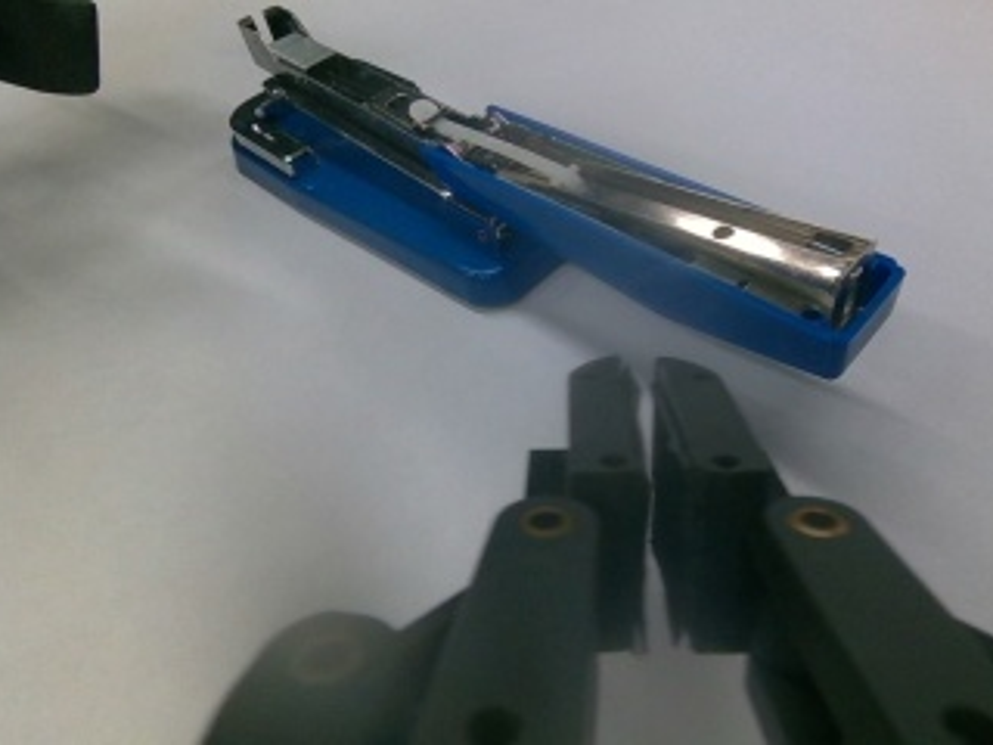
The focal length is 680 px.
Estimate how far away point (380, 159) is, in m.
0.19
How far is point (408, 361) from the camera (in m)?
0.17
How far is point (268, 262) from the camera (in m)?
0.20
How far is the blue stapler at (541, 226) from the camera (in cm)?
16.6
